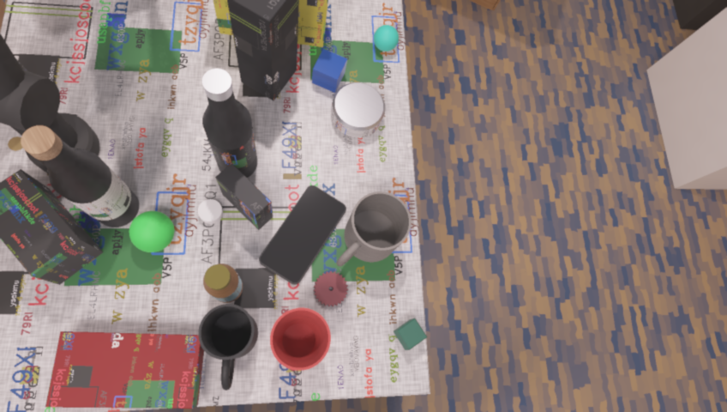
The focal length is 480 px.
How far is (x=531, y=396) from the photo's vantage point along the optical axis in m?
1.370

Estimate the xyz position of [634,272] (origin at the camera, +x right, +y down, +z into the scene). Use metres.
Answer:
(0.868, 0.213, 1.533)

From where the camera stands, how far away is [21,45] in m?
0.735

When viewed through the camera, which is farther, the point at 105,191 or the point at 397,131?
the point at 397,131

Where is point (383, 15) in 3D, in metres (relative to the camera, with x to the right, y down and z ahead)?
(0.036, -0.339, 0.852)

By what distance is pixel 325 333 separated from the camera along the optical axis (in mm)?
606

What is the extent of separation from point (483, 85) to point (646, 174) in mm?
638

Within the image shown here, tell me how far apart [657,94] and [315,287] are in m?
1.614

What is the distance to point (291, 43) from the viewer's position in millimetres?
701

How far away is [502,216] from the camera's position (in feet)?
4.986

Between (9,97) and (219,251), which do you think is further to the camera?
(219,251)

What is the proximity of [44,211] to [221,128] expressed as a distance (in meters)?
0.249

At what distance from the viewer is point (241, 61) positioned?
710 millimetres

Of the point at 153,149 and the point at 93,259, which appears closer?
the point at 93,259

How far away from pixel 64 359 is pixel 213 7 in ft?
1.888

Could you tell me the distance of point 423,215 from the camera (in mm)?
1481

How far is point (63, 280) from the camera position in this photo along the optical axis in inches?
25.30
